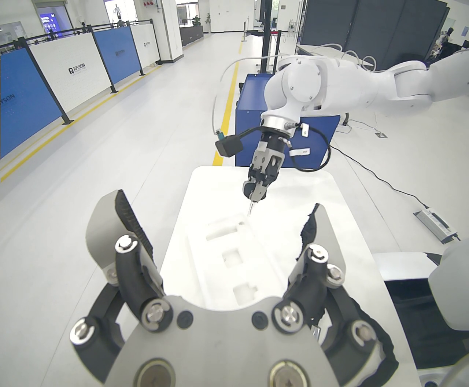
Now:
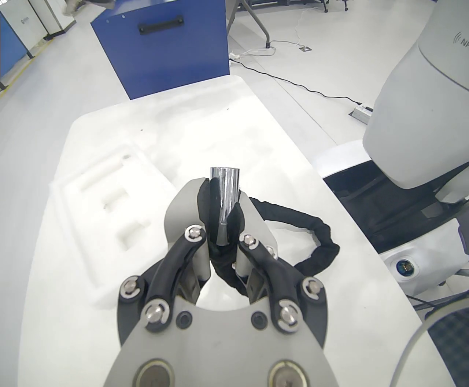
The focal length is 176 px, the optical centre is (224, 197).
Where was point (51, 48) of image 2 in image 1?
[159, 72]
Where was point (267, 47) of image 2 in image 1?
[344, 124]
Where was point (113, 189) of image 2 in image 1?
[231, 248]
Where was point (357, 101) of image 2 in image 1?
[424, 203]
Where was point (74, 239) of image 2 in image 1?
[202, 279]
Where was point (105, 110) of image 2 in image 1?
[220, 168]
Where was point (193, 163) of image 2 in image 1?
[288, 245]
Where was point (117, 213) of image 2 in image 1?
[234, 270]
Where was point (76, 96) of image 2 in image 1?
[172, 121]
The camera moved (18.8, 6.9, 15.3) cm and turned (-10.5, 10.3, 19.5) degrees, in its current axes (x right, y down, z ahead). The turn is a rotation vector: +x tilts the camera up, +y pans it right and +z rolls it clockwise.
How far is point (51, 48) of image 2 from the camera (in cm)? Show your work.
Same point in image 1: (159, 72)
Lens distortion: too large to triangulate
Depth by eye ≈ 332.3 cm
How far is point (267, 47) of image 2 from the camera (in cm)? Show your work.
Same point in image 1: (344, 124)
Lens distortion: too large to triangulate
Depth by eye ≈ 212.0 cm
